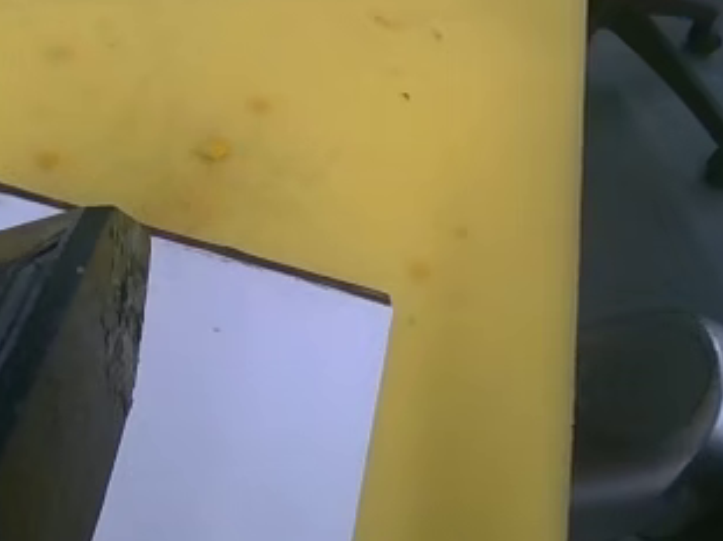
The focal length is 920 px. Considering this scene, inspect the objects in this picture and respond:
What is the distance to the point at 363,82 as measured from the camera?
0.782 ft

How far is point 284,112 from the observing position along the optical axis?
0.739ft

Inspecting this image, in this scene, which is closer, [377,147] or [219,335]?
[219,335]

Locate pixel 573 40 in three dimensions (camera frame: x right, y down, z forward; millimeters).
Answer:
(63, -69, 268)

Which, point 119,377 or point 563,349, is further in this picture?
point 563,349

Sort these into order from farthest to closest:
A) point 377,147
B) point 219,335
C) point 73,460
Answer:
point 377,147
point 219,335
point 73,460

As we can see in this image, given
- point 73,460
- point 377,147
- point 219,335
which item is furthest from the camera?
point 377,147

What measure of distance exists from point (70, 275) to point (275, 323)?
104 mm

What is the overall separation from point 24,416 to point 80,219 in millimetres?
26

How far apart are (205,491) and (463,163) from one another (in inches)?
4.38

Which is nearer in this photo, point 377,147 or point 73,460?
point 73,460

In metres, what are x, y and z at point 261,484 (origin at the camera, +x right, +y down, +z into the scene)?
(-0.017, 0.036, 0.162)

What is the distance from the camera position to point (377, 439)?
178 mm

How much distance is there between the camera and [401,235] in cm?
21.3

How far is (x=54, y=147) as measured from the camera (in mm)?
201

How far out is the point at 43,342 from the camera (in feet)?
0.23

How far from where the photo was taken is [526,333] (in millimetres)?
206

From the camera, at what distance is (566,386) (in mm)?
201

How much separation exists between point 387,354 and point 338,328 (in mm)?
14

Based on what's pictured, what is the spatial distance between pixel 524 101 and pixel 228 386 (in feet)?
0.41

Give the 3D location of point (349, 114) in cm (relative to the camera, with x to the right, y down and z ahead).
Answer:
(-0.3, -4.0, 23.1)

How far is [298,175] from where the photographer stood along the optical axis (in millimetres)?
216

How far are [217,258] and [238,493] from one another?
0.155 feet
